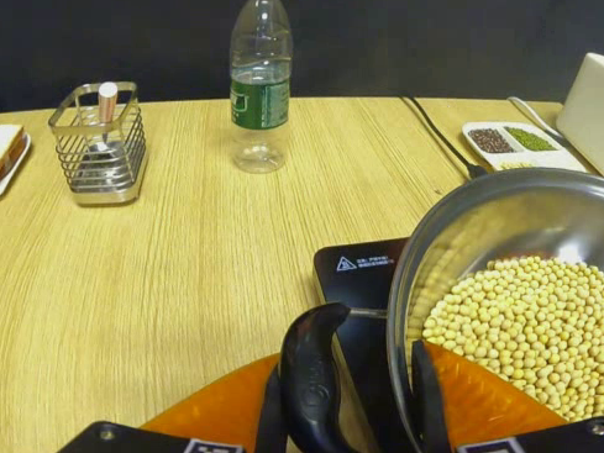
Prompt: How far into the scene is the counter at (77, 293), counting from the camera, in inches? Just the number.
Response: 11.7

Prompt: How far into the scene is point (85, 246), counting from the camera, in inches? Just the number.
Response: 13.3

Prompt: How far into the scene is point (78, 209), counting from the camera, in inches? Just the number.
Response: 14.7

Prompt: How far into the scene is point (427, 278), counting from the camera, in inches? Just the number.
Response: 8.1

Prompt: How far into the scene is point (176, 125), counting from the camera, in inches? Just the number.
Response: 19.8

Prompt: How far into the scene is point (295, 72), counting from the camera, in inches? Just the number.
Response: 24.4

